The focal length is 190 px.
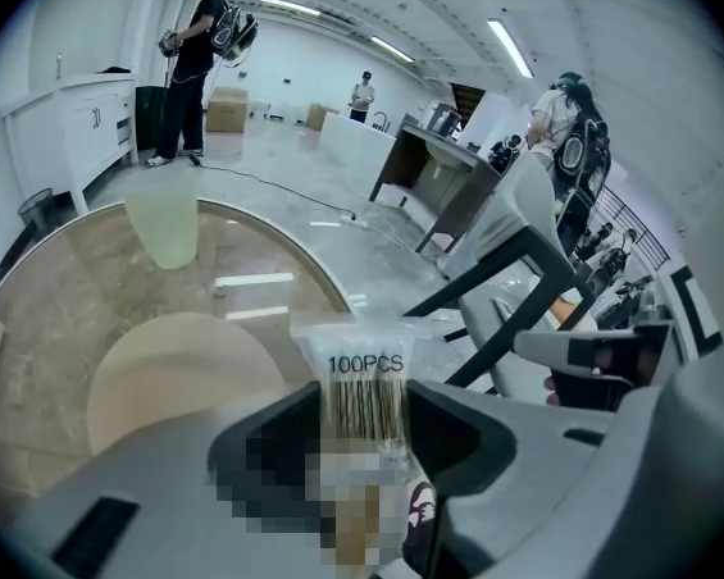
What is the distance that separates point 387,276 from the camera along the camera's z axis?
1.083 m

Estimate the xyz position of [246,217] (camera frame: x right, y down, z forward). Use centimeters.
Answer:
(-19.2, -12.1, 28.5)

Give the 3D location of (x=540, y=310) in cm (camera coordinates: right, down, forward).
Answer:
(26.3, 3.1, 22.8)

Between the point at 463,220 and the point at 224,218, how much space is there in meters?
1.512

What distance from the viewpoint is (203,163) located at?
1219 mm

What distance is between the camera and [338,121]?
91.36 inches

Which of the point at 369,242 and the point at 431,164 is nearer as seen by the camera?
the point at 369,242

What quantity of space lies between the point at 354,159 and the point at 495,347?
2.603 meters

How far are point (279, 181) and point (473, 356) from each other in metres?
1.720

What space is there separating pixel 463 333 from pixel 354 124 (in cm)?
270.2

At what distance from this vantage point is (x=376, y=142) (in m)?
2.109

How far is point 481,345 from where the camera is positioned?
0.341m

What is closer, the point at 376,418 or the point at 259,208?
the point at 376,418

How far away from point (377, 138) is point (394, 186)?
99.8cm

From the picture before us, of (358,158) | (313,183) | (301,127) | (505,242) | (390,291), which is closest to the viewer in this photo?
(505,242)

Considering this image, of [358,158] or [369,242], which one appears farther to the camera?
[358,158]

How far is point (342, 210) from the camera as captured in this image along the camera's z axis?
141.3 cm

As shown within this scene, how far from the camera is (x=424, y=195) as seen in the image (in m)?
1.715

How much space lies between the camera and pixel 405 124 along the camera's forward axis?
4.097ft

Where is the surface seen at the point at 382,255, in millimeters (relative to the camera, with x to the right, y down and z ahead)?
(129, -214, 1203)

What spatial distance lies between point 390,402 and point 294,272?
0.733 ft

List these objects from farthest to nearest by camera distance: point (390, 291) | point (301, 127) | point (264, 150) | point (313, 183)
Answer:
point (301, 127), point (264, 150), point (313, 183), point (390, 291)

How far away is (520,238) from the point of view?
261 mm
